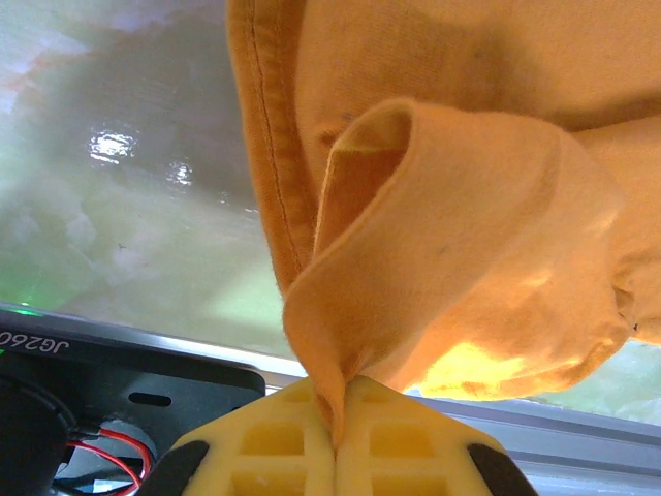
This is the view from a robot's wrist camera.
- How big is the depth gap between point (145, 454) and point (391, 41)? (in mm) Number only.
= 64
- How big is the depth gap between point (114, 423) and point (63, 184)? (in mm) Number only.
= 44
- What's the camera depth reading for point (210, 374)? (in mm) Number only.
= 162
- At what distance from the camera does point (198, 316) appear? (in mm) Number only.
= 152
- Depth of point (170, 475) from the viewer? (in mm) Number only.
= 55
